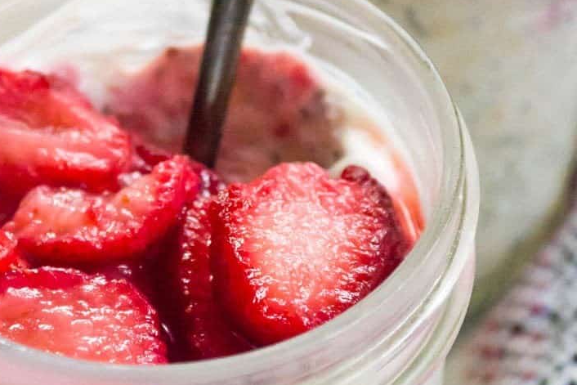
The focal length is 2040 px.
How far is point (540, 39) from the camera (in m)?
0.310
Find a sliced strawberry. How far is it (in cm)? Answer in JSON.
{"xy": [252, 113], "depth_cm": 28.0}
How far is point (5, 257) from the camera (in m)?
0.246
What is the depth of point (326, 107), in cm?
27.6
